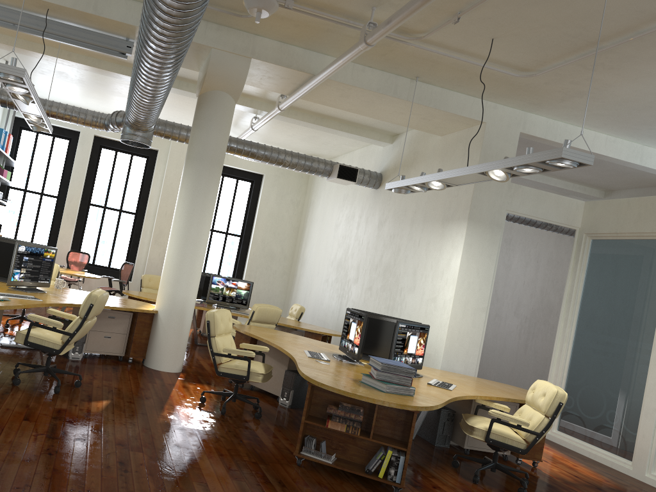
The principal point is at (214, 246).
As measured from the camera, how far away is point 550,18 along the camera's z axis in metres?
5.47

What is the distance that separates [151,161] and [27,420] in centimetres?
1021

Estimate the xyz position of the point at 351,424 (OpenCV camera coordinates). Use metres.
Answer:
(1.09, 1.42, 4.53)

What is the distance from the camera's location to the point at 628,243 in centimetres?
744

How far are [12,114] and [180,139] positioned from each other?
17.8 feet

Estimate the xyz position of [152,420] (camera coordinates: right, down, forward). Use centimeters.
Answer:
(-55, 157, 510)

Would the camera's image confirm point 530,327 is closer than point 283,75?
No

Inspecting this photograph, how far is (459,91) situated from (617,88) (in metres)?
1.77

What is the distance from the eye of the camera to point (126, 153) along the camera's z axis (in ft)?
46.1

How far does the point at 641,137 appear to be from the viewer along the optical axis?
8.06m

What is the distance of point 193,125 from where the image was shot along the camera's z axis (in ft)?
24.8

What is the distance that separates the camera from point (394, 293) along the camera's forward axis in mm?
9300

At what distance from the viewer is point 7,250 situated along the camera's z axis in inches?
282

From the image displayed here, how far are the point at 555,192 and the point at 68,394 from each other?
11.4 meters

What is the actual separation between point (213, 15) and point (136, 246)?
25.9ft

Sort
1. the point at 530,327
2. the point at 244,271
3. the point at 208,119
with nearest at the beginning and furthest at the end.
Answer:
the point at 208,119, the point at 530,327, the point at 244,271

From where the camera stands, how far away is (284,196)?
14.5 meters

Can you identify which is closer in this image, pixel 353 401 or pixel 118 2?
pixel 353 401

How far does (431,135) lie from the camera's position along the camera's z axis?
918 cm

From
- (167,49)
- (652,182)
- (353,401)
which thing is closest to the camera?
(353,401)

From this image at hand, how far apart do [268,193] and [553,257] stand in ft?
21.5

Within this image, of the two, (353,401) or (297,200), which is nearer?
(353,401)

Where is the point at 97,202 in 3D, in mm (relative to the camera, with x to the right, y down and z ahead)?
(-4177, -1560, 20202)
